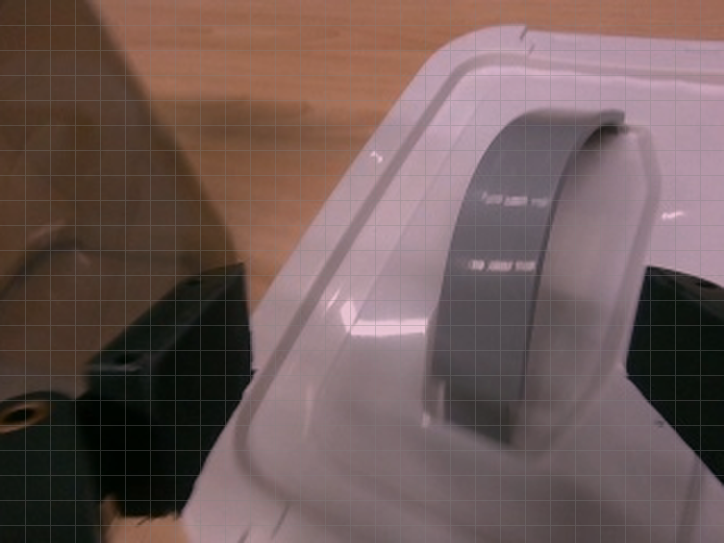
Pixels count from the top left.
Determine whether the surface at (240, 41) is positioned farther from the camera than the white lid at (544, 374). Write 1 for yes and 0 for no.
1
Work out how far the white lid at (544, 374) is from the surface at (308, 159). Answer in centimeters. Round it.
Around 14 centimeters.
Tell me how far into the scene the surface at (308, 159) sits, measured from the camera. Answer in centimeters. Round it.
Around 23 centimeters.
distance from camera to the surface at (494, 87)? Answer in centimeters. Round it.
Around 22 centimeters.
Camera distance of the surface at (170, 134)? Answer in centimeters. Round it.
Around 27 centimeters.
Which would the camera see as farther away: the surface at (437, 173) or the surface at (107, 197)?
The surface at (107, 197).
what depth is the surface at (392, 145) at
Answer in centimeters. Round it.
Around 21 centimeters.
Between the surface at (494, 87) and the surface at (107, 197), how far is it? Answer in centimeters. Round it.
Around 19 centimeters.
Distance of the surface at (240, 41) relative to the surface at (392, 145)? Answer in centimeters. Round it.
Around 15 centimeters.
